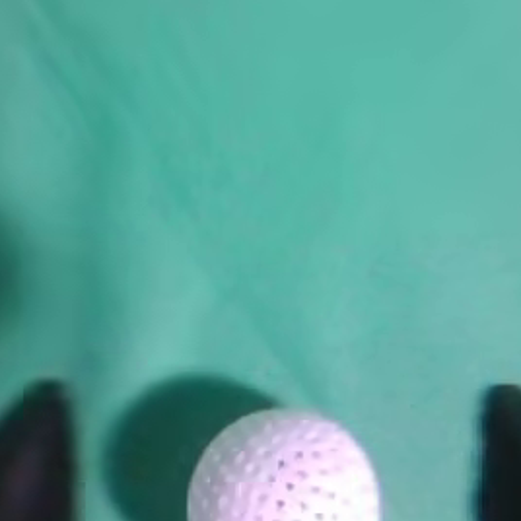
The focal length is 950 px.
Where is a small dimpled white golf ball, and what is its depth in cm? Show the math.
Location: (286, 512)
Edge pixels: (187, 511), (382, 511)
Span in the image = 382 - 187 = 195 px
Actual span ≈ 4.4 cm
Distance = focal length * actual span / span in the image = 950 * 4.4 / 195 = 21.4 cm
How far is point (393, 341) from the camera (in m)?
0.253
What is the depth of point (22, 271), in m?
0.252
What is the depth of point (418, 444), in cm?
25.0
